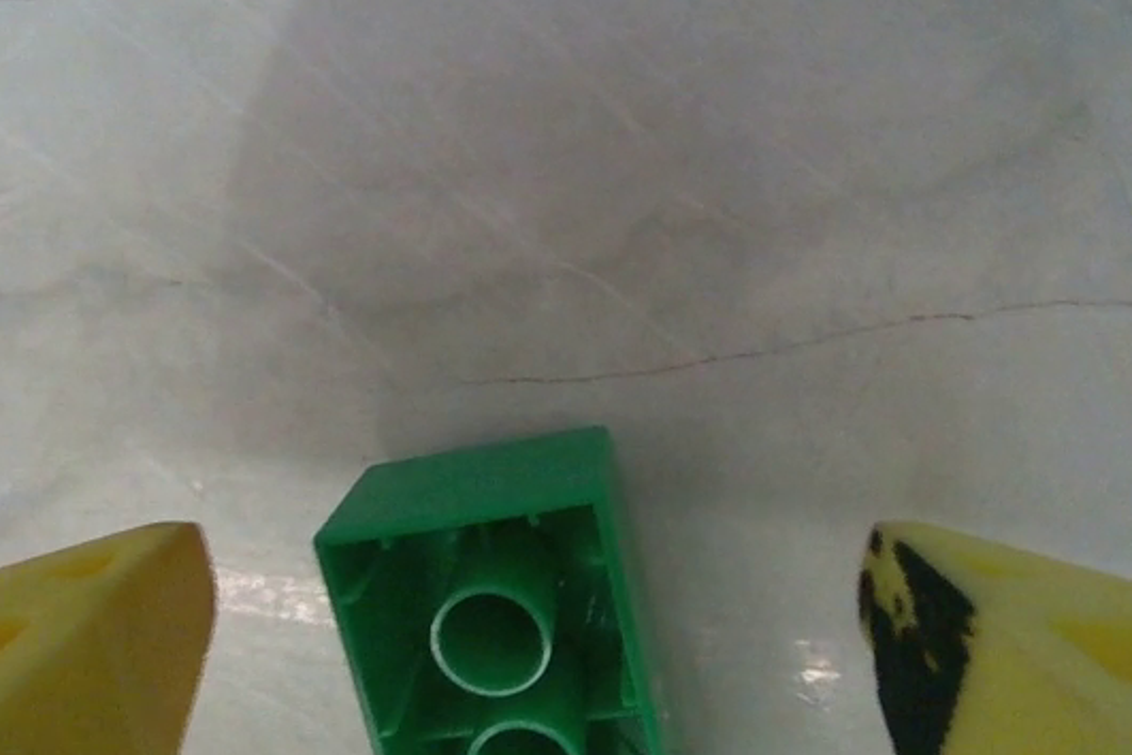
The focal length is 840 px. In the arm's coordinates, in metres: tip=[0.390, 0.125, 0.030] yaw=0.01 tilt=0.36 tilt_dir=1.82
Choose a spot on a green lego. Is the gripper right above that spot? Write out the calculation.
Green lego: at (491, 613)
Going straight down, the gripper lands at: (536, 568)
Gap right in the image ≈ -0.005 m
Gap up in the image ≈ -0.007 m
Image right, in the arm's axes = (cos(yaw), sin(yaw)) = (cos(0.01), sin(0.01)) = (1.000, 0.010)
Image up, in the arm's axes = (-sin(yaw), cos(yaw)) = (-0.010, 1.000)
Move = gap right × image right + gap up × image up = -0.005 × (1.000, 0.010) + (-0.007) × (-0.010, 1.000) = (-0.005, -0.007) m
New position = tip + move = (0.390, 0.125) + (-0.005, -0.007) = (0.385, 0.118) m
Distance to move = √((-0.005)² + (-0.007)²) = 0.009 m
Lined up (within 0.02 m)? 0.009 < 0.02, so yes
